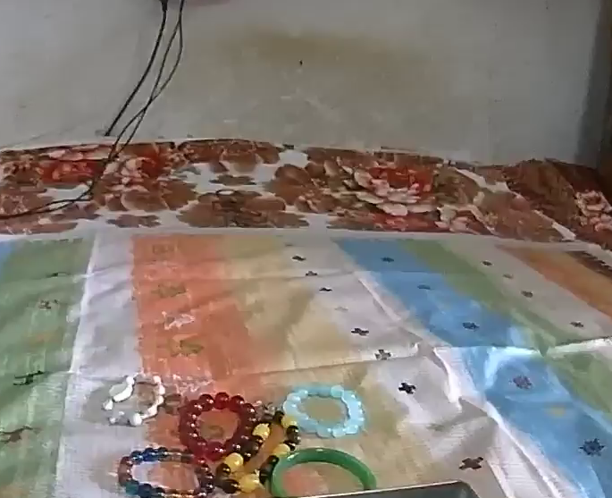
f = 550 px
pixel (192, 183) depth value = 106.8 centimeters
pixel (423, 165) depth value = 128.9 centimeters
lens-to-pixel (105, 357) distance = 47.9 centimeters
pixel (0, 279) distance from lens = 62.3 centimeters
